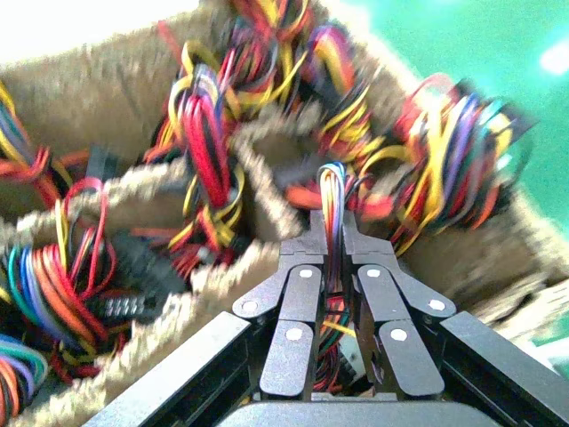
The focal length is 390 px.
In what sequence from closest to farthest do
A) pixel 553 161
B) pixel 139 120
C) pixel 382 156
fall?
pixel 382 156, pixel 139 120, pixel 553 161

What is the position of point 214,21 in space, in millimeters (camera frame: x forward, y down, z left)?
(259, -127, 46)

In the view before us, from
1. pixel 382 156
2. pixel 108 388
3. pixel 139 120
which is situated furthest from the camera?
pixel 139 120

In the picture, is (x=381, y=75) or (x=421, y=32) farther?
(x=421, y=32)

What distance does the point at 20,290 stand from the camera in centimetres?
18.3

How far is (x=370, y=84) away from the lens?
0.231 m

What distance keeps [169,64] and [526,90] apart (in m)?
1.523

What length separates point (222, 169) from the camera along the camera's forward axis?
0.193 metres

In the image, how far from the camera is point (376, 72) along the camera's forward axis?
22.5 centimetres

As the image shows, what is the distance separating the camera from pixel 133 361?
0.538 feet

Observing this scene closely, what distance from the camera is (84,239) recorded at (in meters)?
0.208

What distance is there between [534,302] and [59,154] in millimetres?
302

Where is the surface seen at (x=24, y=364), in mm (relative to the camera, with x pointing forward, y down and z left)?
(175, 66, 114)

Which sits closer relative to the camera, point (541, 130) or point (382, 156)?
point (382, 156)

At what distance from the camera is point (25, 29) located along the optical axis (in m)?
0.642

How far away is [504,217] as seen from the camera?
0.613 feet

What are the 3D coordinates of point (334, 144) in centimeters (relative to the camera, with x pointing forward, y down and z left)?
(23.1, -4.1, -3.0)

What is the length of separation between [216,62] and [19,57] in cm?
11.3

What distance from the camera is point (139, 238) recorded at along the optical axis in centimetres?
24.2

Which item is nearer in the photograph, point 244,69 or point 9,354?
point 9,354

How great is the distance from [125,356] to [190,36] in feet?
0.656

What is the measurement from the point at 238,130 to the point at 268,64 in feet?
0.135

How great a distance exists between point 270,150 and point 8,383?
172 millimetres
